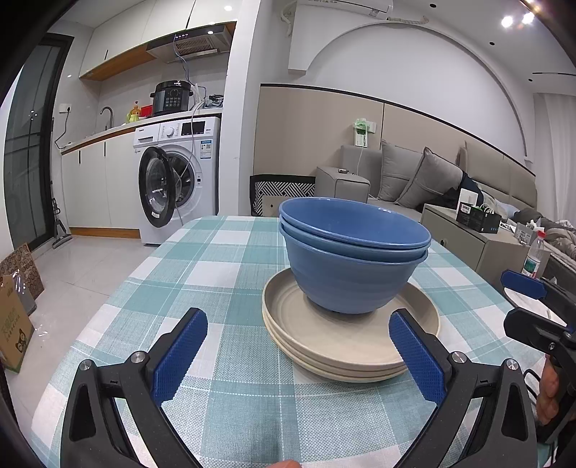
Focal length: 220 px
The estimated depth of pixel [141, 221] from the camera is 1.25 metres.
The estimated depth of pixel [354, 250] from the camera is 0.16 metres.
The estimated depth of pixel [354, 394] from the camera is 0.16 metres.
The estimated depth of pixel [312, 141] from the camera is 1.63 metres.
